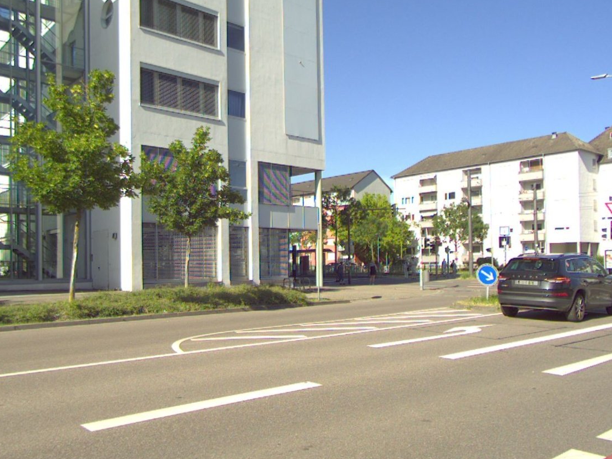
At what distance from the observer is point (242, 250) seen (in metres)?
29.5

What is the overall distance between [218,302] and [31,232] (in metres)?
15.9

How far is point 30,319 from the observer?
1267 cm

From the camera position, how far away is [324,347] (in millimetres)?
9132

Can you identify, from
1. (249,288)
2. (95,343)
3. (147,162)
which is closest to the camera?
(95,343)

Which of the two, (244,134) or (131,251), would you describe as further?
(244,134)

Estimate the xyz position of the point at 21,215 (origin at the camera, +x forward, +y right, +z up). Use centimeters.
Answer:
(2765, -1534, 78)

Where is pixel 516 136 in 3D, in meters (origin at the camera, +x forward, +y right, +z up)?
(86.35, 30.20, 12.98)

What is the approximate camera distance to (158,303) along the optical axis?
16.2 m

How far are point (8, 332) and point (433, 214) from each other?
67116 millimetres

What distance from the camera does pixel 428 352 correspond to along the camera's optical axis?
29.4 feet

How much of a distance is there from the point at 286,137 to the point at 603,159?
63.2 m

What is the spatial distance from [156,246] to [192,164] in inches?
207

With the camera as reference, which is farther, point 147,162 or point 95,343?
point 147,162

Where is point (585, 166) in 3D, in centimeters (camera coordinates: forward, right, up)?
(7896, 3605, 780)

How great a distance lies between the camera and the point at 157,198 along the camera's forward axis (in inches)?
878

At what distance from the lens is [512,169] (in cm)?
8143

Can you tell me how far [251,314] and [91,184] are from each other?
18.4 ft

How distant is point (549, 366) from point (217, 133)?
74.0 feet

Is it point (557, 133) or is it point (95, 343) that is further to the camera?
point (557, 133)

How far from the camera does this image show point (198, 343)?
9.06 meters

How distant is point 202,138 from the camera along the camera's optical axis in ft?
74.3

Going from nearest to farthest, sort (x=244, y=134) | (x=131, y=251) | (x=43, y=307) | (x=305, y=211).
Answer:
(x=43, y=307) → (x=131, y=251) → (x=244, y=134) → (x=305, y=211)
